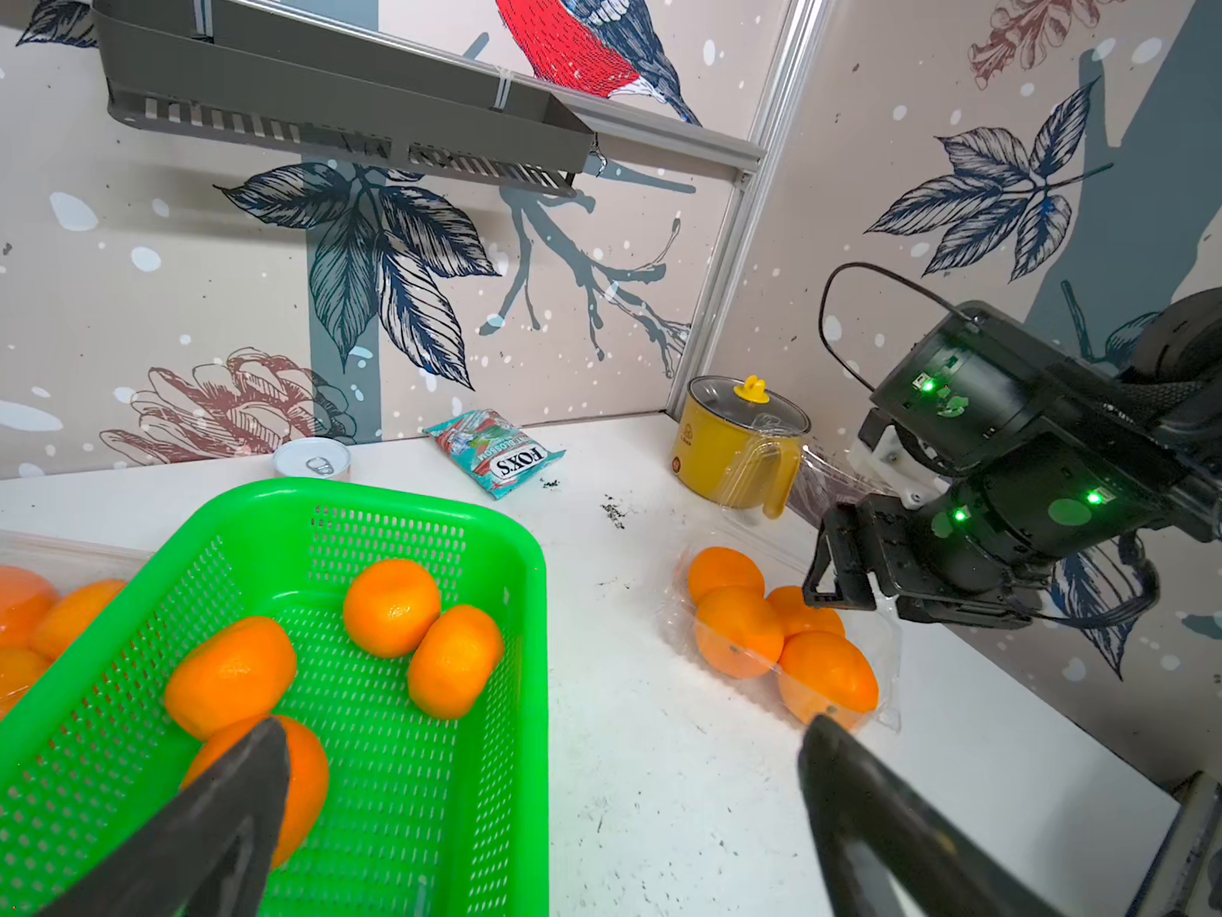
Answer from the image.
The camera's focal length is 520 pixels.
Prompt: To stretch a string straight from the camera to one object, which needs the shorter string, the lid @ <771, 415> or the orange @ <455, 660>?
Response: the orange

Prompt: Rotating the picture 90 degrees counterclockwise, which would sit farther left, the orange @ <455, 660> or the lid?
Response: the lid

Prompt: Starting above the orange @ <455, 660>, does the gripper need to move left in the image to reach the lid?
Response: no

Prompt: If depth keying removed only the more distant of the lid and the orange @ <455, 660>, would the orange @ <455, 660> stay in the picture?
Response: yes

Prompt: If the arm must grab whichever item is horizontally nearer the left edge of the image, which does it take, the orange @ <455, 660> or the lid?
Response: the orange

